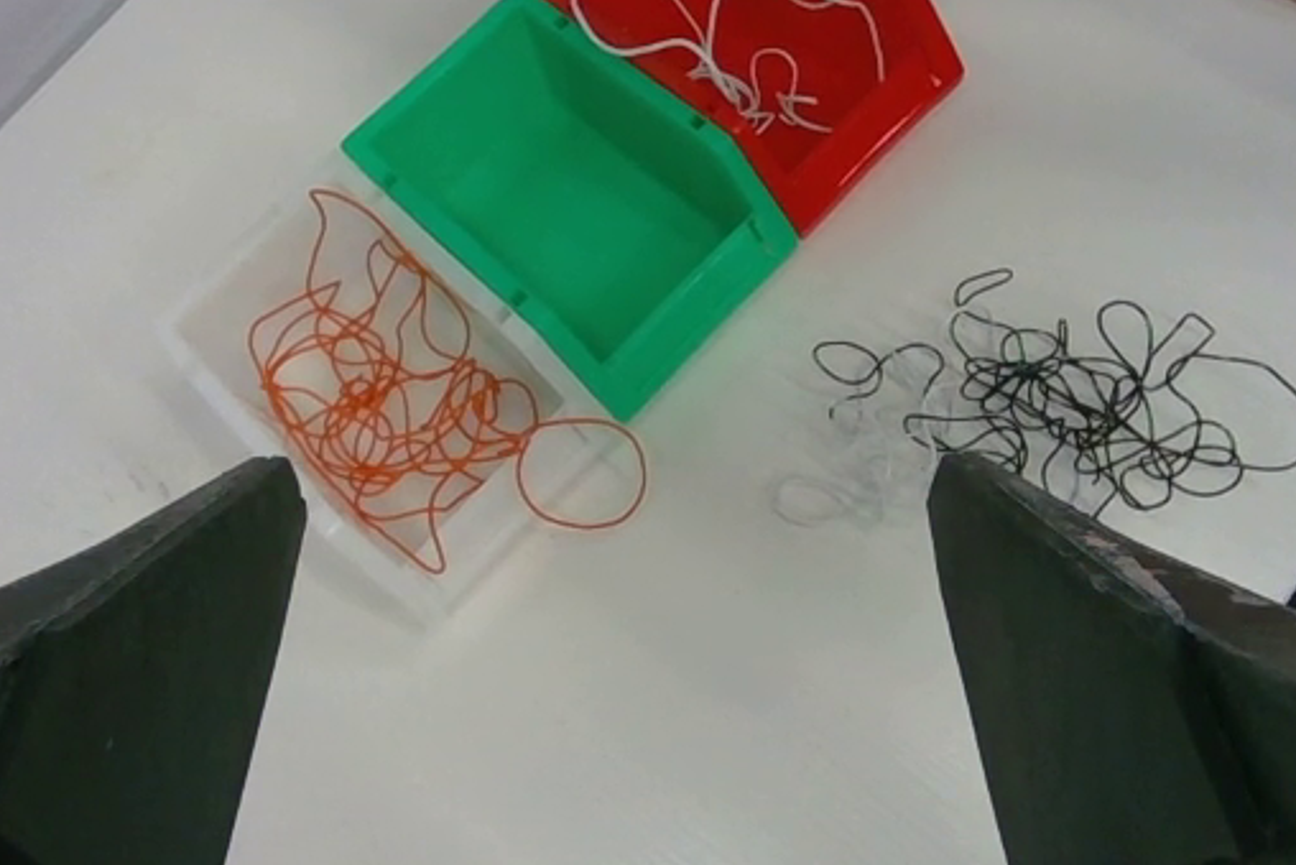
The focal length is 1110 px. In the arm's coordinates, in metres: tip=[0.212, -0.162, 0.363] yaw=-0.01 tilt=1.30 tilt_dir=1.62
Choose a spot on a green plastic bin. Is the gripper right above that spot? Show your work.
Green plastic bin: pixel (567, 177)
Going straight down, the gripper lands at: (779, 699)
Offset right in the image ≈ -0.095 m
Offset up in the image ≈ 0.262 m
Image right, in the arm's axes = (cos(yaw), sin(yaw)) = (cos(-0.01), sin(-0.01)) = (1.000, -0.010)
Image up, in the arm's axes = (-sin(yaw), cos(yaw)) = (0.010, 1.000)
Move = offset right × image right + offset up × image up = -0.095 × (1.000, -0.010) + 0.262 × (0.010, 1.000) = (-0.092, 0.263) m
Target = tip + move = (0.212, -0.162) + (-0.092, 0.263) = (0.120, 0.101) m
Distance to move = √((-0.092)² + 0.263²) = 0.279 m
Lined up (within 0.02 m)? 0.279 ≥ 0.02, so no
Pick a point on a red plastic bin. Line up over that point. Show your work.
Red plastic bin: pixel (876, 93)
Going straight down, the gripper lands at: (779, 699)
Offset right in the image ≈ 0.064 m
Offset up in the image ≈ 0.266 m
Image right, in the arm's axes = (cos(yaw), sin(yaw)) = (cos(-0.01), sin(-0.01)) = (1.000, -0.010)
Image up, in the arm's axes = (-sin(yaw), cos(yaw)) = (0.010, 1.000)
Move = offset right × image right + offset up × image up = 0.064 × (1.000, -0.010) + 0.266 × (0.010, 1.000) = (0.067, 0.265) m
Target = tip + move = (0.212, -0.162) + (0.067, 0.265) = (0.279, 0.103) m
Distance to move = √(0.067² + 0.265²) = 0.273 m
Already lined up (within 0.02 m)? 0.273 ≥ 0.02, so no
